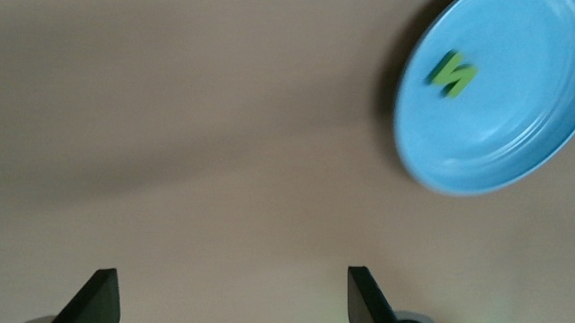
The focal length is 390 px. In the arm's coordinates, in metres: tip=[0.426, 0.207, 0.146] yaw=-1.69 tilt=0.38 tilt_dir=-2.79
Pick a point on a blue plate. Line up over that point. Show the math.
Blue plate: pixel (488, 105)
Spot straight below the gripper: (206, 126)
Gap right in the image ≈ 0.248 m
Gap up in the image ≈ -0.005 m, after correcting for the viewing angle (in raw pixels, the point is above the landing spot)
Image right, in the arm's axes = (cos(yaw), sin(yaw)) = (cos(-1.69), sin(-1.69)) = (-0.119, -0.993)
Image up, in the arm's axes = (-sin(yaw), cos(yaw)) = (0.993, -0.119)
Move = gap right × image right + gap up × image up = 0.248 × (-0.119, -0.993) + (-0.005) × (0.993, -0.119) = (-0.034, -0.246) m
New position = tip + move = (0.426, 0.207) + (-0.034, -0.246) = (0.392, -0.039) m
Distance to move = √((-0.034)² + (-0.246)²) = 0.248 m
Lined up already (within 0.02 m)? 0.248 ≥ 0.02, so no
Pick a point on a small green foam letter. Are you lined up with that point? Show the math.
Small green foam letter: pixel (451, 75)
Spot straight below the gripper: (206, 126)
Gap right in the image ≈ 0.199 m
Gap up in the image ≈ 0.029 m
Image right, in the arm's axes = (cos(yaw), sin(yaw)) = (cos(-1.69), sin(-1.69)) = (-0.119, -0.993)
Image up, in the arm's axes = (-sin(yaw), cos(yaw)) = (0.993, -0.119)
Move = gap right × image right + gap up × image up = 0.199 × (-0.119, -0.993) + 0.029 × (0.993, -0.119) = (0.005, -0.201) m
New position = tip + move = (0.426, 0.207) + (0.005, -0.201) = (0.431, 0.006) m
Distance to move = √(0.005² + (-0.201)²) = 0.201 m
Lined up (within 0.02 m)? 0.201 ≥ 0.02, so no
